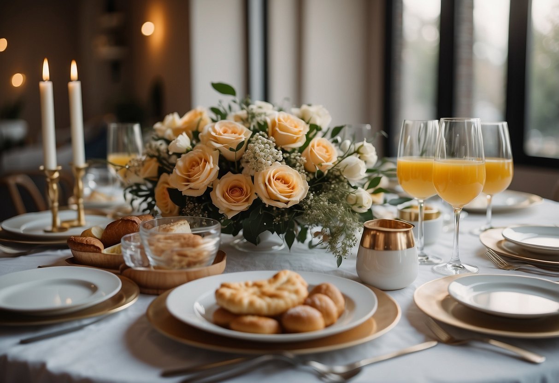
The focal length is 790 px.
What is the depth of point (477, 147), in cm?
121.6
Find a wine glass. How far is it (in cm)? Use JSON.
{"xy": [458, 176], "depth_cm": 122.8}
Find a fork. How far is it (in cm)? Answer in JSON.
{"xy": [497, 343], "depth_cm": 94.1}
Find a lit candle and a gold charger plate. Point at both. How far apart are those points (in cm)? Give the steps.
Lit candle: pixel (47, 118), depth: about 146.1 cm
Gold charger plate: pixel (249, 346), depth: about 93.1 cm
Gap in the image plane: about 50.7 cm
Depth gap = 146.1 - 93.1 = 53.0 cm
Total distance = sqrt(gap in the image plane^2 + depth gap^2) = sqrt(50.7^2 + 53.0^2) = 73.3 cm
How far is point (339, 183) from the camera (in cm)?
133.7
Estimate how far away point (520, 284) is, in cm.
110.2
